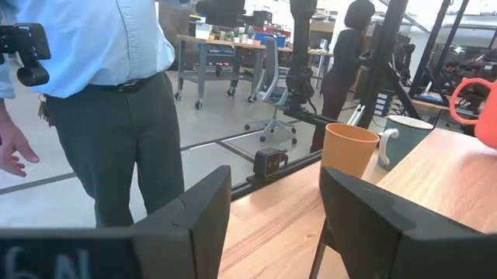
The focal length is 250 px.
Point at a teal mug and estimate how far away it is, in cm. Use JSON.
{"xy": [408, 130], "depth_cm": 54.3}
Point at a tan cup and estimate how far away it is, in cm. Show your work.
Location: (351, 142)
Opposite edges: (324, 141), (371, 156)
Size in pixels = √((371 - 324)² + (156 - 141)²) = 49 px
Real size ≈ 7.5 cm
Depth = focal length × real size / size in pixels = 250 × 7.5 / 49 = 38.3 cm
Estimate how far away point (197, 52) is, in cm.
362.6
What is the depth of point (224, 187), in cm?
9.6
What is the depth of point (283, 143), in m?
2.893
